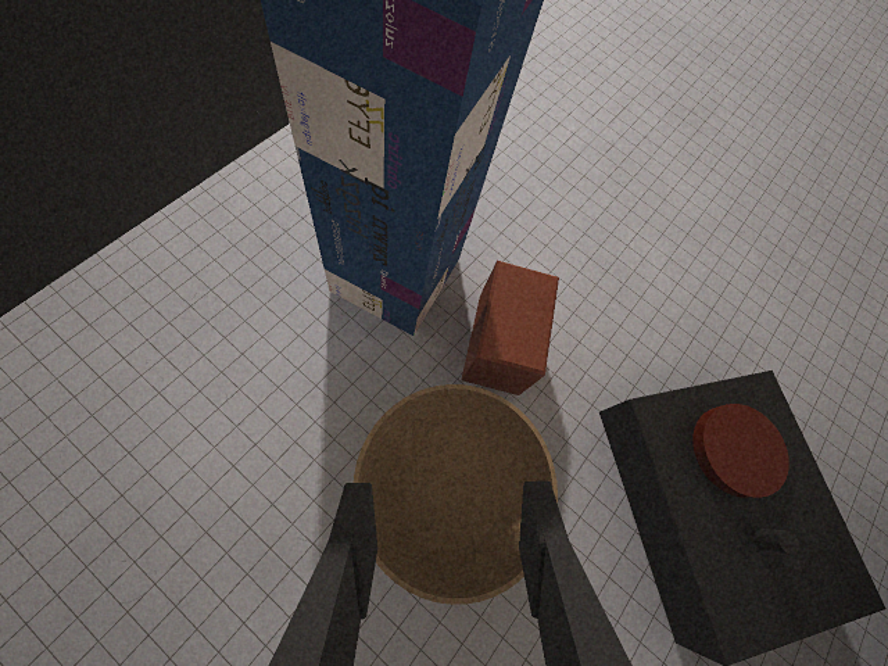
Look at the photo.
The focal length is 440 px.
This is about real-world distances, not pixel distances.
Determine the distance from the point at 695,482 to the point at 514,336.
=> 0.101 m.
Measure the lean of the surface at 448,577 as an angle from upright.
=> 26°.
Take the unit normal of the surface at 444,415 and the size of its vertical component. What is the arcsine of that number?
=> 35°.
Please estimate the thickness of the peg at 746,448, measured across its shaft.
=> 0.040 m.
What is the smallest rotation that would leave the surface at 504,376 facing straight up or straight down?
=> 90°.
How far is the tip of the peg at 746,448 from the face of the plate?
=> 0.007 m.
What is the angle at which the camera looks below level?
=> 68°.
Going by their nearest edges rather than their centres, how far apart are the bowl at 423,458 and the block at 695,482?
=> 0.047 m.
